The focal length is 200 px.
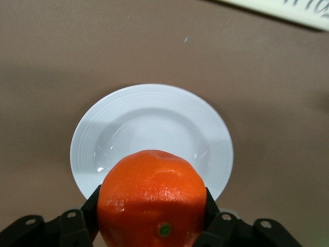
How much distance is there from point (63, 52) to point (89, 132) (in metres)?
0.11

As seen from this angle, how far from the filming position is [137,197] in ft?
0.35

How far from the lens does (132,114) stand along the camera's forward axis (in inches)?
10.19

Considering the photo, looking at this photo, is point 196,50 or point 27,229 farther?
point 196,50

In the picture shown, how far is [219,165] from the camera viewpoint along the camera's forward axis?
0.28 meters

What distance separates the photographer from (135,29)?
24.3 centimetres

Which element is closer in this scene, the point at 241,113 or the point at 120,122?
the point at 120,122

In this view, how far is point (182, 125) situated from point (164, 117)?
0.03 meters

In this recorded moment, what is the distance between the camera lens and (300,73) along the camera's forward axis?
26.7 centimetres

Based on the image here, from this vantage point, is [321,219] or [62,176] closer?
[62,176]

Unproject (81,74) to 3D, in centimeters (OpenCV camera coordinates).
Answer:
(-11.1, -6.7, 25.9)

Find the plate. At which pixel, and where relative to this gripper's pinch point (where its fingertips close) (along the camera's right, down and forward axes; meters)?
[154, 128], offset (-0.007, -0.058, 0.116)

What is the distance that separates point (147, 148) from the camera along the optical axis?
29.2 centimetres

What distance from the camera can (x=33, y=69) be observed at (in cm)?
25.5

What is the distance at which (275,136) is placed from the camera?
297 mm

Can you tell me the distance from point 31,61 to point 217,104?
252mm

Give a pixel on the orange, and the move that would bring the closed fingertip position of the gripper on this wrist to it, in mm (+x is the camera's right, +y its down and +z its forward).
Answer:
[151,197], offset (3, -23, -56)

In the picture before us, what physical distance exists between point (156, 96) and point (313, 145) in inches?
10.04

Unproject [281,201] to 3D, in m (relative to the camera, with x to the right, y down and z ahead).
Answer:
(0.198, 0.130, 0.338)
